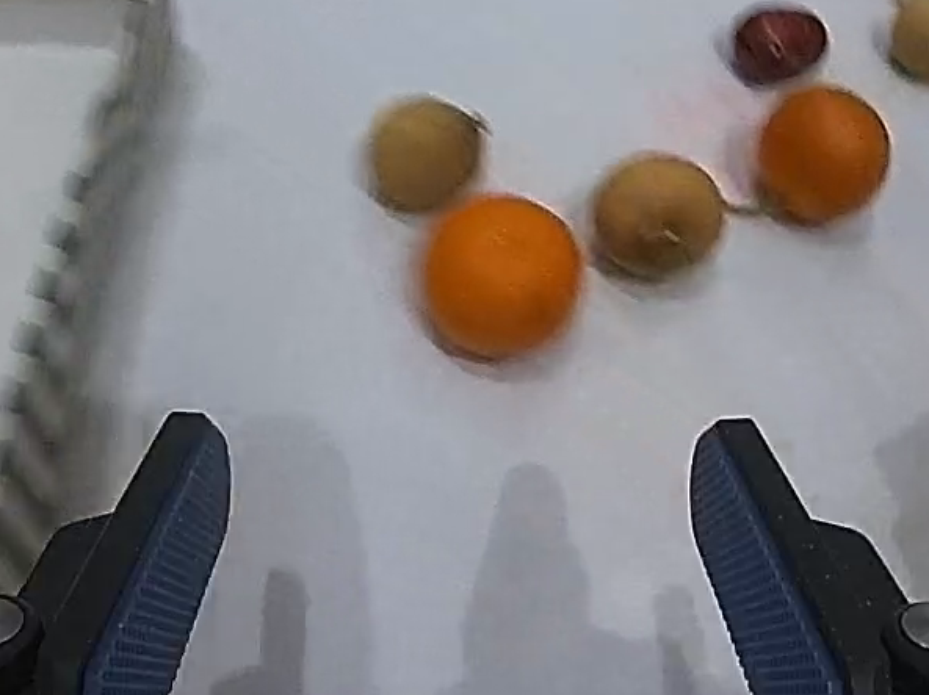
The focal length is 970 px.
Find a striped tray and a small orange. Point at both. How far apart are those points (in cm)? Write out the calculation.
Striped tray: pixel (19, 504), depth ≈ 13.6 cm
Small orange: pixel (498, 257), depth ≈ 17.6 cm
Gap across the image ≈ 8.6 cm
Depth gap = 17.6 - 13.6 = 4.0 cm
Distance = √(gap across the image² + depth gap²) = √(8.6² + 4.0²) = 9.5 cm
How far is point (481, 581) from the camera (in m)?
0.16
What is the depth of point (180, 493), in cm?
10.1
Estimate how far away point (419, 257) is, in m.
0.18
